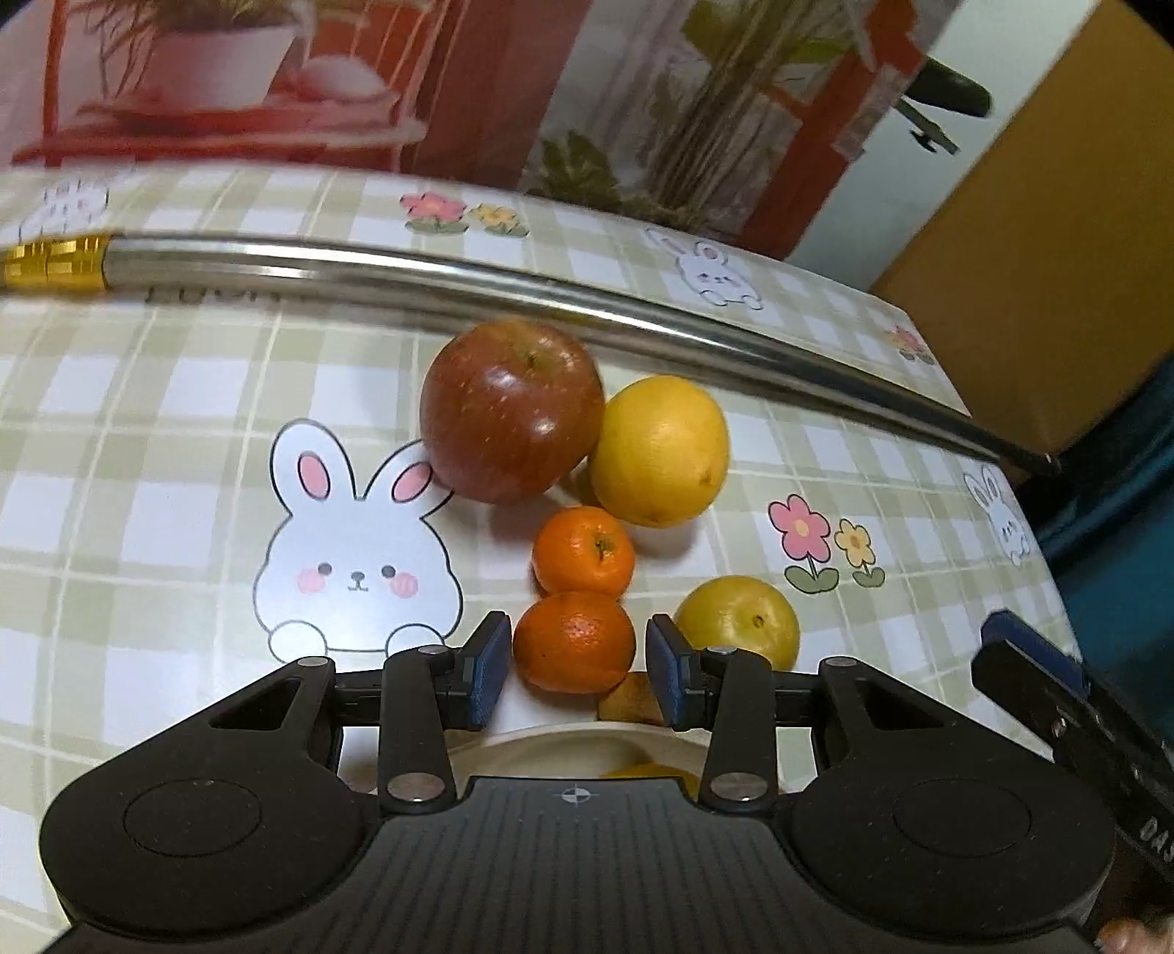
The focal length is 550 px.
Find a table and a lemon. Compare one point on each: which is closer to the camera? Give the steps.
Table: pixel (147, 456), depth ≈ 15.0 cm
Lemon: pixel (659, 448), depth ≈ 17.7 cm
Compare the depths: 15.0 < 17.7
Closer to the camera: table
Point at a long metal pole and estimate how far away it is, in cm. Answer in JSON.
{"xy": [456, 283], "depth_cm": 22.0}
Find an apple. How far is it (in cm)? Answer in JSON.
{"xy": [512, 410], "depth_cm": 15.9}
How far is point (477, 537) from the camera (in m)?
0.186
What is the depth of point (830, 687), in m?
0.081
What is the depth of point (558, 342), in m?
0.174
